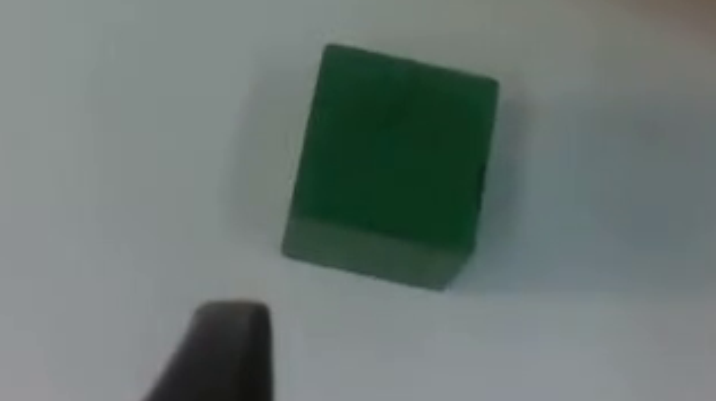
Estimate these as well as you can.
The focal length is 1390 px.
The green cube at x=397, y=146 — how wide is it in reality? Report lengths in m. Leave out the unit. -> 0.046
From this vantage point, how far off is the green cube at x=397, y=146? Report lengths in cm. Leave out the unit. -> 36.1
